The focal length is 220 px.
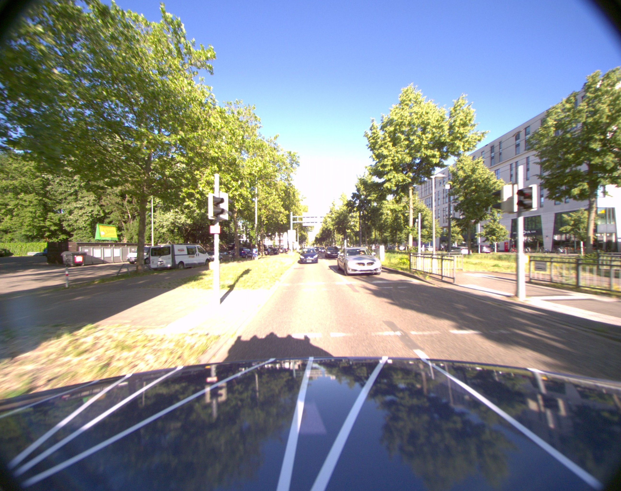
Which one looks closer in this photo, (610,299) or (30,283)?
(610,299)

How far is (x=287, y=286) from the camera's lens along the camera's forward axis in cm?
944

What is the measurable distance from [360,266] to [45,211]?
4887cm

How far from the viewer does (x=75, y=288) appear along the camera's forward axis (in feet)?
33.5

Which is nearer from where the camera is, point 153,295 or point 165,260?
point 153,295

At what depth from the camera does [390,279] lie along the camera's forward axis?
403 inches

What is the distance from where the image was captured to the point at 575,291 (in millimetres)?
6628

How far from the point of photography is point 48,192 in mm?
33675

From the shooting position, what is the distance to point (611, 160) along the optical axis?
38.7 feet

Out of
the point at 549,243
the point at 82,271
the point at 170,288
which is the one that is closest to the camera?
the point at 170,288

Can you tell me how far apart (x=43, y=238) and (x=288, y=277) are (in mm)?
46556

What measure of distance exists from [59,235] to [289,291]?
4700 centimetres

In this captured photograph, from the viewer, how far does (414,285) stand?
873cm

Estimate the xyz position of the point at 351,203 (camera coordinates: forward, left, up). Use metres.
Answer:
(24.87, -4.59, 5.02)

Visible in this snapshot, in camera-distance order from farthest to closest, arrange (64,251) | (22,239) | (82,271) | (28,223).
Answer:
(22,239)
(28,223)
(64,251)
(82,271)

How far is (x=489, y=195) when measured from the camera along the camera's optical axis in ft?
66.9

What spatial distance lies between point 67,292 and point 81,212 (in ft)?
108

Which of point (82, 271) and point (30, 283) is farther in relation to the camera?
point (82, 271)

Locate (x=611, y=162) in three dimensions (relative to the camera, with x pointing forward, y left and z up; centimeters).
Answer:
(1232, -1693, 481)

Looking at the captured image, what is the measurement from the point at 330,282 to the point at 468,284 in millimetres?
5425

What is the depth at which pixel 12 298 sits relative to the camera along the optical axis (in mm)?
8201

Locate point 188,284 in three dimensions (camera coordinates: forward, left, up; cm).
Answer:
(934, 527, -158)

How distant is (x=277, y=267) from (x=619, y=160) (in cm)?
2143
